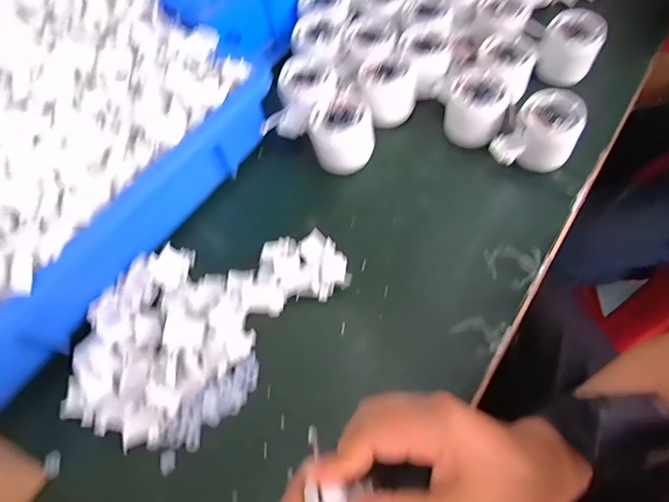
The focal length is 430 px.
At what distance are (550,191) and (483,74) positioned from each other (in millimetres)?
135

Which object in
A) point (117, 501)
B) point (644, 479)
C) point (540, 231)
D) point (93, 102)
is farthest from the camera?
point (93, 102)

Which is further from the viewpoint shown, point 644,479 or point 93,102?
point 93,102

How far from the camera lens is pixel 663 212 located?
0.633m

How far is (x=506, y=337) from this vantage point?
13.41 inches

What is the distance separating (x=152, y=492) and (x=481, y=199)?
369 mm

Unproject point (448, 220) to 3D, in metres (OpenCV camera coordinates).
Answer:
(0.109, -0.029, 0.401)

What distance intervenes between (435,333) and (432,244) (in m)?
0.084

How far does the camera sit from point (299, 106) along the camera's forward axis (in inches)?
17.56

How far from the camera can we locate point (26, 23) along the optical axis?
39.5 cm

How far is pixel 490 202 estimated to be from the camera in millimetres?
405

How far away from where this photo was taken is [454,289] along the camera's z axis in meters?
0.371

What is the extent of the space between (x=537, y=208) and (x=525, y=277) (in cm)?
7.4

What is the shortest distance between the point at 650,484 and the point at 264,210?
0.397 m

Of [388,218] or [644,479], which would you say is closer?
[644,479]

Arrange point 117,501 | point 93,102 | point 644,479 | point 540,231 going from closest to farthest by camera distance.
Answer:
point 644,479 < point 117,501 < point 540,231 < point 93,102

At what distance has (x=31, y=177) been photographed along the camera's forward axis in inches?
14.07

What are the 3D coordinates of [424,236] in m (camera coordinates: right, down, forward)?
(0.085, -0.014, 0.397)

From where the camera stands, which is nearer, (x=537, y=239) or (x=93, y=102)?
(x=537, y=239)

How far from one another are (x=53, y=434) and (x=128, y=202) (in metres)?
0.187

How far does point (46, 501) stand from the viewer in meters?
0.329

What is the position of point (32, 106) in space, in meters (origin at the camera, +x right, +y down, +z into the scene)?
(-0.261, -0.125, 0.399)

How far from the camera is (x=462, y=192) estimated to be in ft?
1.351
